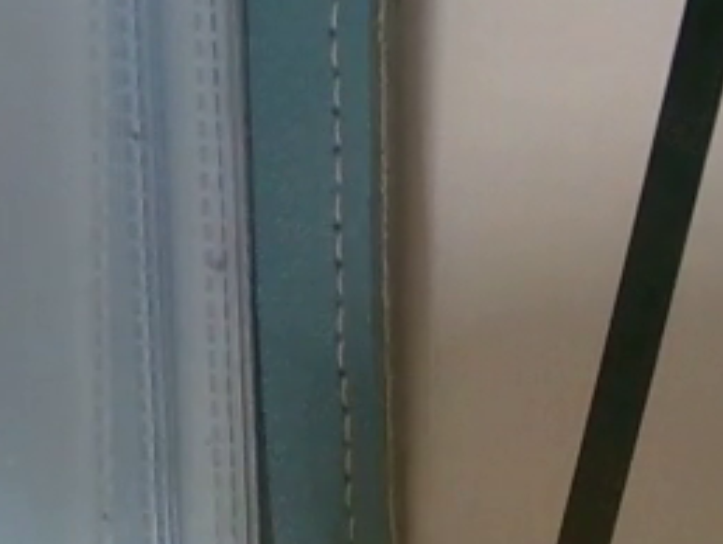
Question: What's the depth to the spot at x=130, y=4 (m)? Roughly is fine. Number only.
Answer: 0.09

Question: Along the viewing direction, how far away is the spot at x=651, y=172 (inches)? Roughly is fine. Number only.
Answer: 3

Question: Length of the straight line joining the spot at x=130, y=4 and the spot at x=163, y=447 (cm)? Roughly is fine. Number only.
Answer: 4

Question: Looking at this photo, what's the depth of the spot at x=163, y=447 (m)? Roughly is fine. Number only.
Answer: 0.09

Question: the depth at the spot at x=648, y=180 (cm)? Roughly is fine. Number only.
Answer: 8

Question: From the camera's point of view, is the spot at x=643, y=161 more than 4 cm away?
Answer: yes

